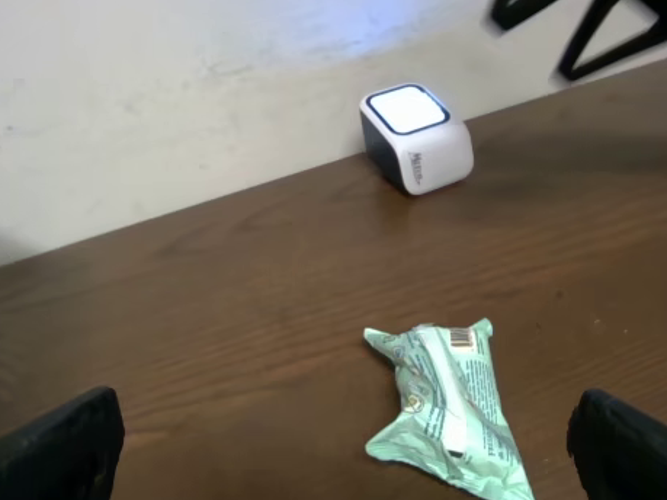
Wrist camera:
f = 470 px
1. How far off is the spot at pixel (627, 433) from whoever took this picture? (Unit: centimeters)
Around 7.5 cm.
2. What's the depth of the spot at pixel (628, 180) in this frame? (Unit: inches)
About 17.8 in.
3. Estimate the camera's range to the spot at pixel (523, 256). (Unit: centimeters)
38.4 cm from the camera.
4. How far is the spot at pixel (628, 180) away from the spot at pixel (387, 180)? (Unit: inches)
They're about 9.6 in apart.
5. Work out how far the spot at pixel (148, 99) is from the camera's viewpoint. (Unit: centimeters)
The camera is 51.6 cm from the spot at pixel (148, 99).
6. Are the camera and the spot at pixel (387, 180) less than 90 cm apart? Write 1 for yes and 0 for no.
1
